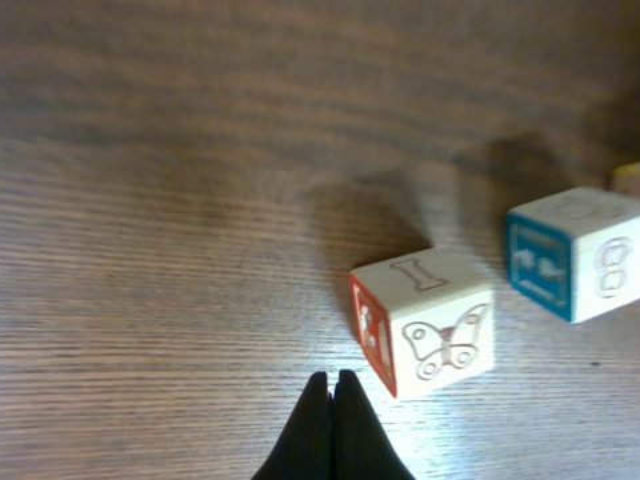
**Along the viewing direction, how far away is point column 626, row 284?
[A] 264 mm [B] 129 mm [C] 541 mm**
[B] 129 mm

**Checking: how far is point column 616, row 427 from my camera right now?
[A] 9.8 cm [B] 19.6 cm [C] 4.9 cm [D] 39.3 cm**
[B] 19.6 cm

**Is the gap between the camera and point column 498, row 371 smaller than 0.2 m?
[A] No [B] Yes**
[B] Yes

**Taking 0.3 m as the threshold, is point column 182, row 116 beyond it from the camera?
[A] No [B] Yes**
[A] No

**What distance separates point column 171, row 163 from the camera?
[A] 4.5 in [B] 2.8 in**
[A] 4.5 in

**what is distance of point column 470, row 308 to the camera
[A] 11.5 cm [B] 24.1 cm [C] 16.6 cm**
[A] 11.5 cm

